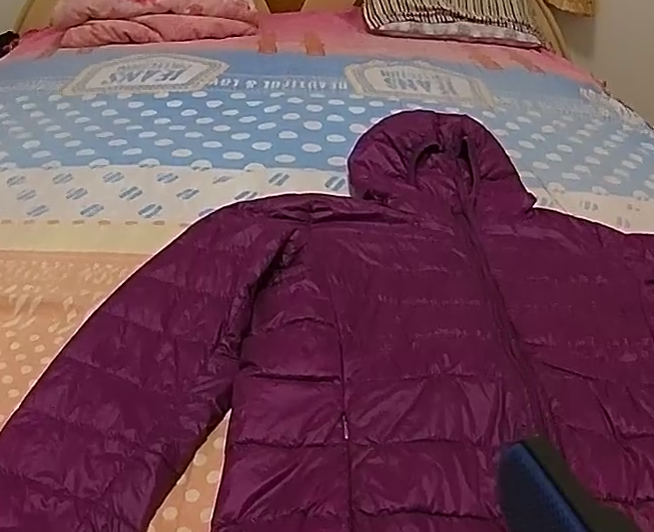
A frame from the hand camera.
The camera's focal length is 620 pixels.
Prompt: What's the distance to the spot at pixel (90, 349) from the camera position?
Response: 47.5 centimetres.

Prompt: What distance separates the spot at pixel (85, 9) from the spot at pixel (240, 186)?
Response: 106.4 centimetres.

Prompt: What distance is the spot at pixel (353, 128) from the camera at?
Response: 98.1 centimetres.

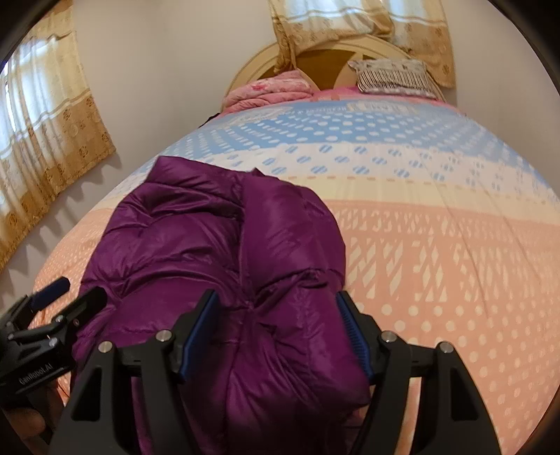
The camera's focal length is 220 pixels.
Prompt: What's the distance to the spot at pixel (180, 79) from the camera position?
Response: 159.6 centimetres.

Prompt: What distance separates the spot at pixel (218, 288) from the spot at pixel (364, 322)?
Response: 8.2 centimetres.

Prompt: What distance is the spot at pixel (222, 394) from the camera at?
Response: 7.5 centimetres.

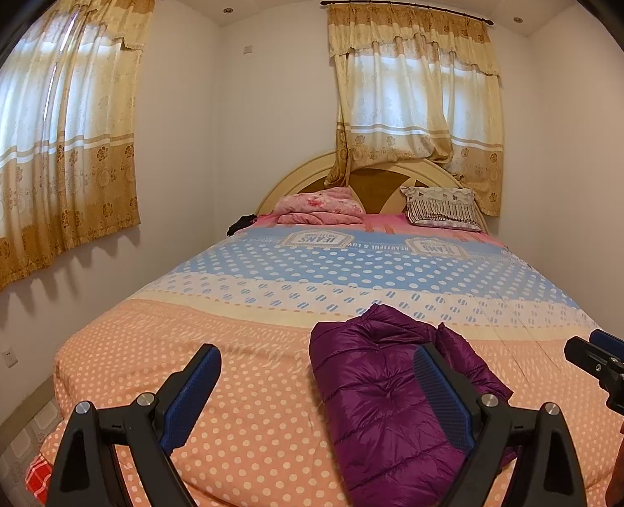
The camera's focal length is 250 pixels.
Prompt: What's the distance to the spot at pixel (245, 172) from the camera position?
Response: 213.8 centimetres.

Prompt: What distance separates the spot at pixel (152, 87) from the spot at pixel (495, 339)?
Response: 226.1 centimetres.

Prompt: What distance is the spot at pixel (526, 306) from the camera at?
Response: 55.2 centimetres.

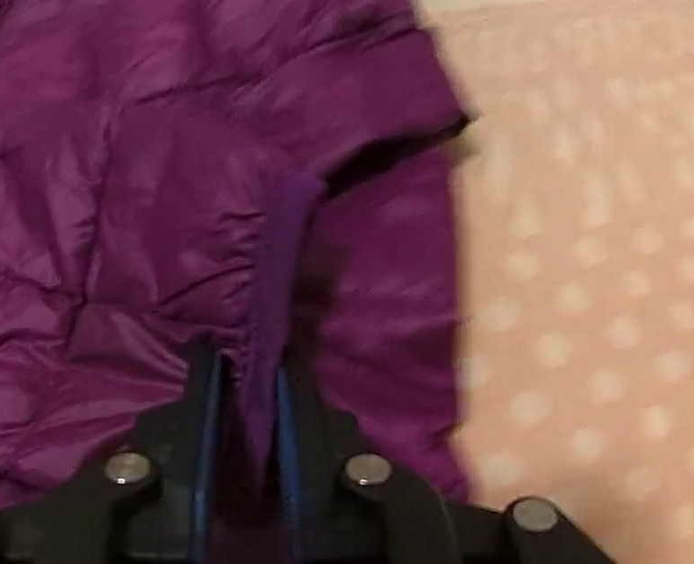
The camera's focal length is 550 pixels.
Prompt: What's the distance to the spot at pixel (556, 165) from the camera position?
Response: 19.4 centimetres.

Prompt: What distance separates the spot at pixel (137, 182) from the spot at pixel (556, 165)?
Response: 15.0 centimetres.

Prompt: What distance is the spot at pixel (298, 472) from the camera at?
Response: 8.1 centimetres.

